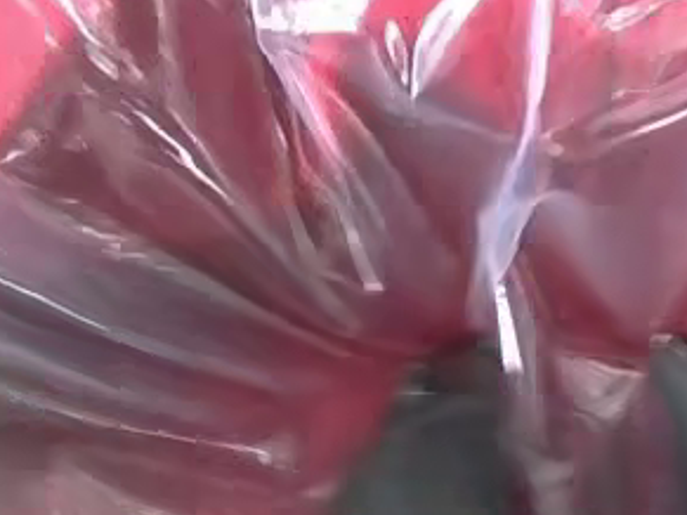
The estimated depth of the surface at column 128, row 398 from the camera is 4 inches.
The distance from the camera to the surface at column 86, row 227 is 4 inches.
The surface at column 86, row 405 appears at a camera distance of 4 inches.
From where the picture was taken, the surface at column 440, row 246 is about 4 inches away.
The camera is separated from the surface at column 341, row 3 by 4 inches.
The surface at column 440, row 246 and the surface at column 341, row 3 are 1 inch apart.
